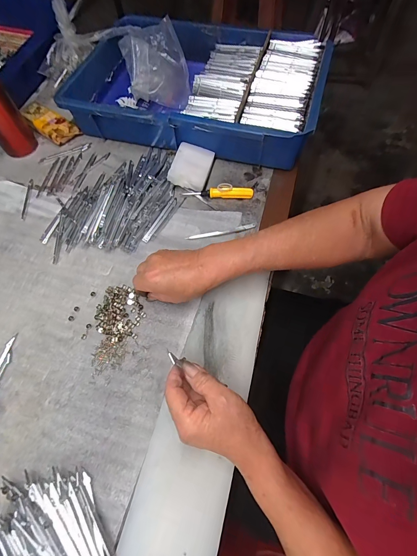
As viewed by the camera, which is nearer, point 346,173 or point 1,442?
point 1,442

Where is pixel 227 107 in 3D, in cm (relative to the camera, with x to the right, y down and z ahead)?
(3.2, -28.9, 48.4)

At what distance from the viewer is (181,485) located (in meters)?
0.290

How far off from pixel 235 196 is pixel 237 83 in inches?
8.37

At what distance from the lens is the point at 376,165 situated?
128.0 centimetres

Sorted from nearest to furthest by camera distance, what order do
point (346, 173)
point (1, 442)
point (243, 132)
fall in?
point (1, 442), point (243, 132), point (346, 173)

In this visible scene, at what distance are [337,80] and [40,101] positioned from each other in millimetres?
1459

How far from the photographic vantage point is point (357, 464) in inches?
8.63

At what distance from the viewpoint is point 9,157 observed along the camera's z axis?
512 mm

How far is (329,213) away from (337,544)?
0.306 metres

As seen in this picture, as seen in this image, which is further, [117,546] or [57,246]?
[57,246]

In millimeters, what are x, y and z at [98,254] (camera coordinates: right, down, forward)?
(-162, -35, 421)

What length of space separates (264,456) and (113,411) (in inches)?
7.00

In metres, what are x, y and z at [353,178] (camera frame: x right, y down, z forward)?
(0.646, -0.442, 1.272)

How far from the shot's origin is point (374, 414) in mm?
216

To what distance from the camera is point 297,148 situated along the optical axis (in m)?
0.427

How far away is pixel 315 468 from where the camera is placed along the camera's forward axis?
274 millimetres

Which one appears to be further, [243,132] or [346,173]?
[346,173]

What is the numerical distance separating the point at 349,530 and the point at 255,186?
42.9cm

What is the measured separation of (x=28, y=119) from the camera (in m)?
0.518

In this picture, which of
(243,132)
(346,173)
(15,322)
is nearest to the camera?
(15,322)

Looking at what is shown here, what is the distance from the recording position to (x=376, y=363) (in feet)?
0.757

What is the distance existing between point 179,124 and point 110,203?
163 millimetres
